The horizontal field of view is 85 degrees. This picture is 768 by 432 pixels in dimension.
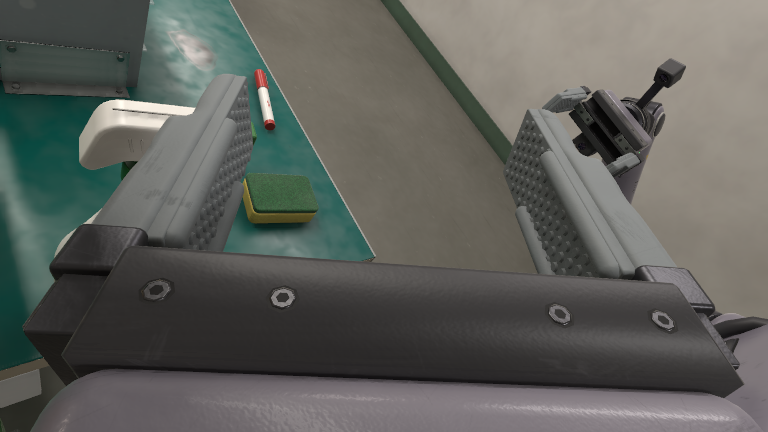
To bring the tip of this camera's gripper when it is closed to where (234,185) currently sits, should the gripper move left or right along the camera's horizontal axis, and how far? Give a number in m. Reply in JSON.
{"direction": "left", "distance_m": 0.047}

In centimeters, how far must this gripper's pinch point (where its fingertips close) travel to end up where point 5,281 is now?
43.6

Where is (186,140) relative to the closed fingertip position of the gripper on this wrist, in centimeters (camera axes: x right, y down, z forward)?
(-5.0, 1.3, -4.7)

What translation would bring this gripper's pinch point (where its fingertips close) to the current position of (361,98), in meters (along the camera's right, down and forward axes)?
(-0.127, -0.624, 2.183)

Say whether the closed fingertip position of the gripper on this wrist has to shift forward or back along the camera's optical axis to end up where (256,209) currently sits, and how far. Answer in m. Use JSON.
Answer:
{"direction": "forward", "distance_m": 0.395}

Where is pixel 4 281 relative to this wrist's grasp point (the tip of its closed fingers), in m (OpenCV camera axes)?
(-0.354, 0.092, 0.238)

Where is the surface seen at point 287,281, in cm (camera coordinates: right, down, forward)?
(-1.5, 1.0, 6.4)

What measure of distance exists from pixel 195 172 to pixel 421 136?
239.1 cm

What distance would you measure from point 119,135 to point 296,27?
2.44 metres

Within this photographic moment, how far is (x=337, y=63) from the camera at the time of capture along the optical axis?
2420mm

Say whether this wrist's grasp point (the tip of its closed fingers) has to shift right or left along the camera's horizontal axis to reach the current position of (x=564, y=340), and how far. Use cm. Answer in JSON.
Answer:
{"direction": "right", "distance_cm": 2.6}

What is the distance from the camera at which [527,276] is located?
7.2cm

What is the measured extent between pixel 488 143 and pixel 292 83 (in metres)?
1.39

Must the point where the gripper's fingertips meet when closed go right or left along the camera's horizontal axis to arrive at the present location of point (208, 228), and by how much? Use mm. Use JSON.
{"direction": "left", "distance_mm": 46}

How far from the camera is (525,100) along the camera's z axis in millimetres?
2612

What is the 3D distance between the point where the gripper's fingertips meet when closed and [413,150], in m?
2.18

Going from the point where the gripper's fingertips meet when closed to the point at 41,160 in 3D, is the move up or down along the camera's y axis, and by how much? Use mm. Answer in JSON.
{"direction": "up", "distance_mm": 31}

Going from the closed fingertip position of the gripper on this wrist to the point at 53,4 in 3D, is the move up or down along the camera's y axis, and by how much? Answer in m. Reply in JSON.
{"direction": "up", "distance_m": 0.202}

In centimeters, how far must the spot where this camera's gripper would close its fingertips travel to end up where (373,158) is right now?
193.5

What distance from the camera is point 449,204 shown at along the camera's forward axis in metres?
2.17
